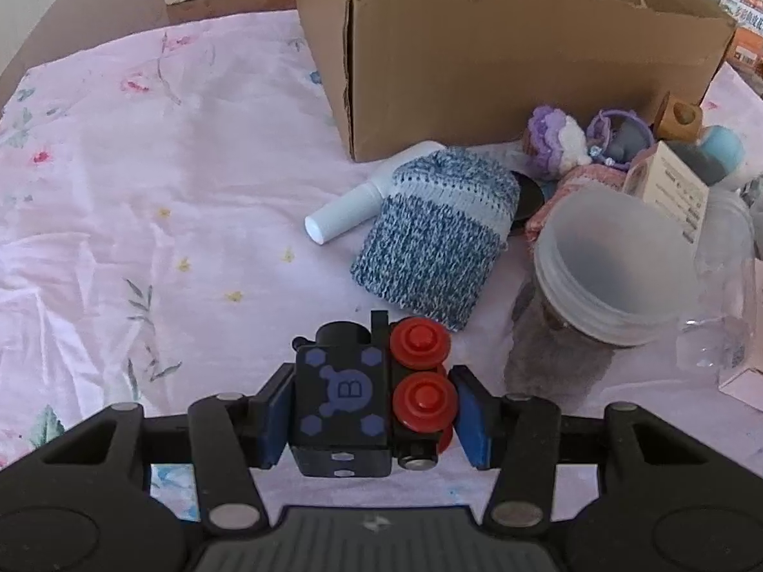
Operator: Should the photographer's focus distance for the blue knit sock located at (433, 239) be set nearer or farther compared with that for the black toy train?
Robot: farther
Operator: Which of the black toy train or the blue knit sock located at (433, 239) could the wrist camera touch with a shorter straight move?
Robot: the black toy train
